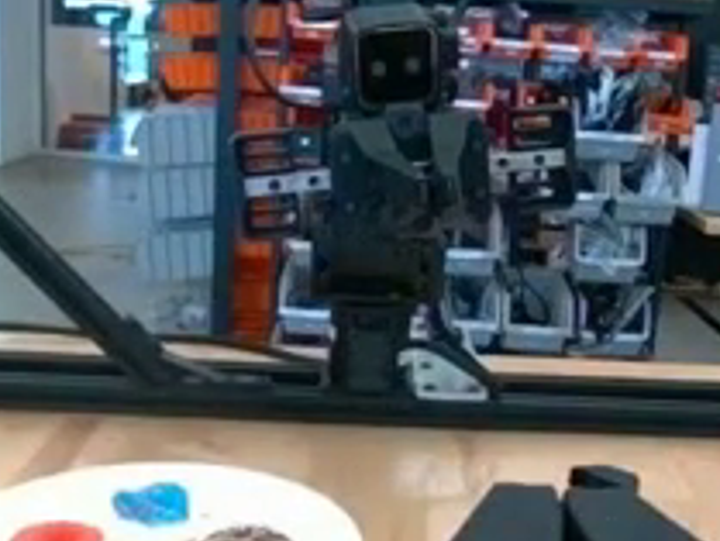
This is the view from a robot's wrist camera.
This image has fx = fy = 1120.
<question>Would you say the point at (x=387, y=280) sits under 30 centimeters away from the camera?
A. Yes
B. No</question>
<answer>B.</answer>
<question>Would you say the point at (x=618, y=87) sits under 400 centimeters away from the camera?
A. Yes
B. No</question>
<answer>A.</answer>
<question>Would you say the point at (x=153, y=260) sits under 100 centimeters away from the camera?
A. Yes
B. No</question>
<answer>B.</answer>
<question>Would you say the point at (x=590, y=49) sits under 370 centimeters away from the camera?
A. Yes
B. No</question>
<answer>A.</answer>
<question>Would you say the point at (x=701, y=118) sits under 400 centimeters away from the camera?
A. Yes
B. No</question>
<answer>A.</answer>
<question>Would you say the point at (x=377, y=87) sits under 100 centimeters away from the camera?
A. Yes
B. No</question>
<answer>A.</answer>
